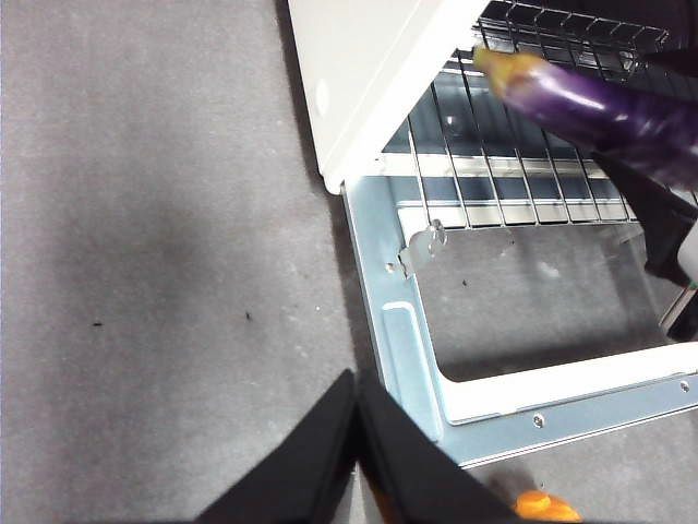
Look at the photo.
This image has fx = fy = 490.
In the end effector frame, the vertical misalignment between the approach axis and the eggplant at (611, 103) is 5.8cm up.
Along the gripper's pointing direction, the eggplant at (611, 103) lies ahead of the fingertips by 16.9cm.
